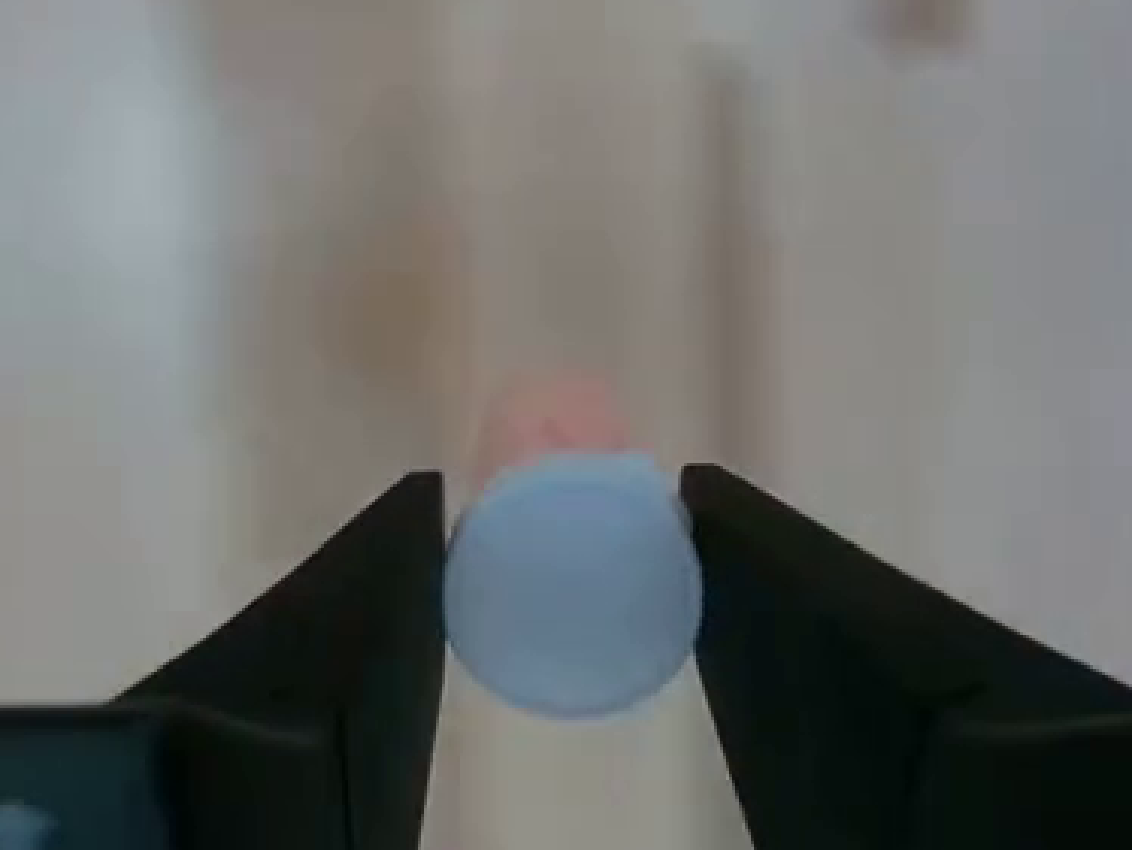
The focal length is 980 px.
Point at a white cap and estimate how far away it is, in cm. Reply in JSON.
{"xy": [570, 582], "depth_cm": 9.2}
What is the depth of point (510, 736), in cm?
19.8
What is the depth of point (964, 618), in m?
0.07
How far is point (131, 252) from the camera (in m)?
0.18
